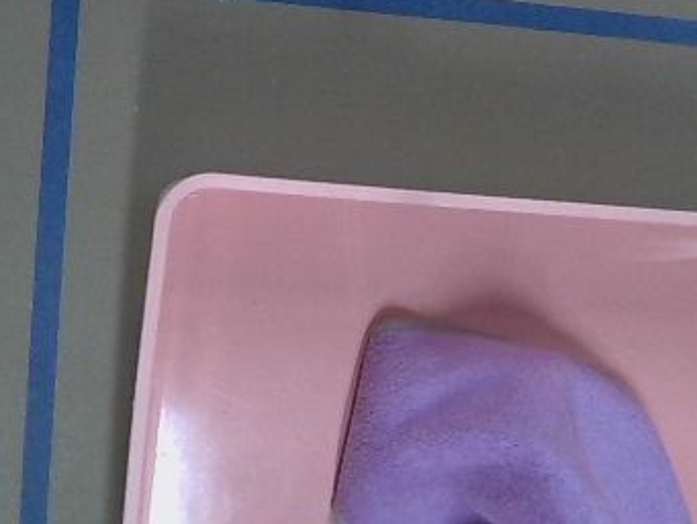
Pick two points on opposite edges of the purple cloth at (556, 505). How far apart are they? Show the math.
Physical span ≈ 14.6 cm
Edge pixels: (334, 505), (685, 505)
Span in the image = 685 - 334 = 351 px
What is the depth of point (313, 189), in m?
0.26
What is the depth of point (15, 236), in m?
0.35
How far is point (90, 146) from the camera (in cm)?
35.0
